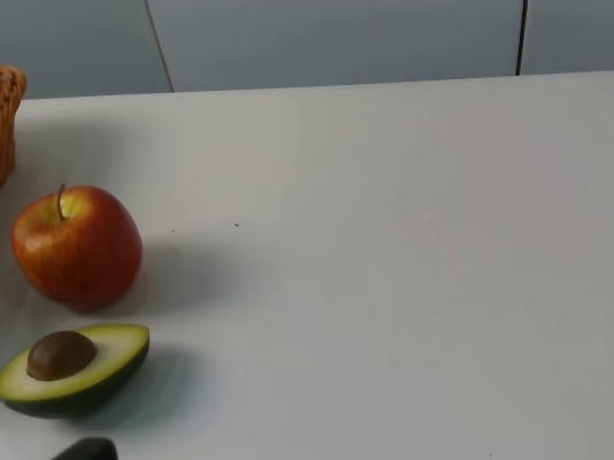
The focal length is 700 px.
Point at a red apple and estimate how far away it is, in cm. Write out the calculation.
Location: (76, 246)
Endpoints: (50, 194), (108, 305)
Size in pixels = √((108 − 50)² + (305 − 194)²) = 125 px
Actual size ≈ 8.4 cm
Distance from the camera = focal length × actual size ÷ size in pixels = 700 × 8.4 ÷ 125 = 47.0 cm
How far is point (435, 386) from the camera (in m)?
0.443
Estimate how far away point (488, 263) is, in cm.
51.4
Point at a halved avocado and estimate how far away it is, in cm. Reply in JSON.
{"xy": [73, 366], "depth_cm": 42.3}
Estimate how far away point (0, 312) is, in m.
0.501
